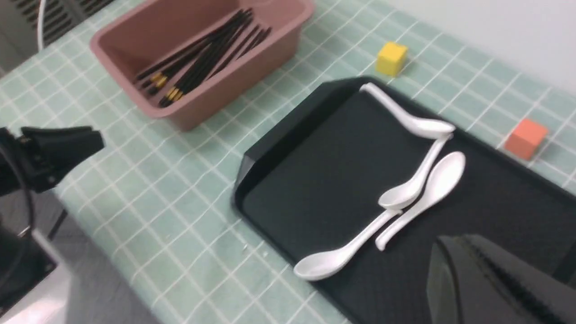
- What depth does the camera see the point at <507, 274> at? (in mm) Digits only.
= 98
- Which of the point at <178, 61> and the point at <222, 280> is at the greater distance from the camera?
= point at <178, 61>
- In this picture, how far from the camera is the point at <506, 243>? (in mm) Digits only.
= 495
